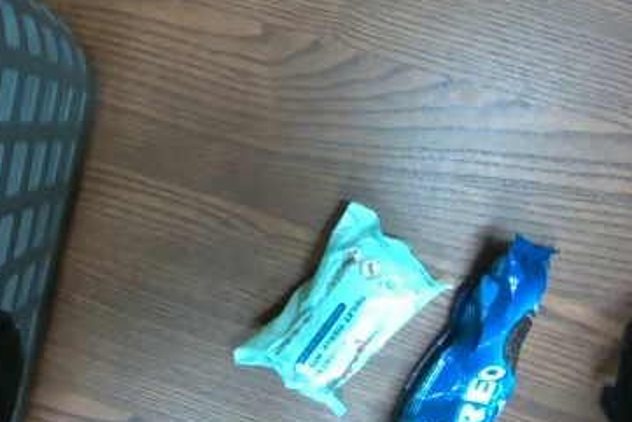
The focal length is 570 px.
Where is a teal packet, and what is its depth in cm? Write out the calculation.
Location: (370, 288)
Endpoints: (289, 386), (401, 242)
Span in pixels = √((401 - 289)² + (386 - 242)²) = 182 px
Physical span ≈ 11.5 cm
Depth = focal length × physical span / span in pixels = 570 × 11.5 / 182 = 36.0 cm
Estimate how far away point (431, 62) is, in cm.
38.7
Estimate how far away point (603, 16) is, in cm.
38.2
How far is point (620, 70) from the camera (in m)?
0.38
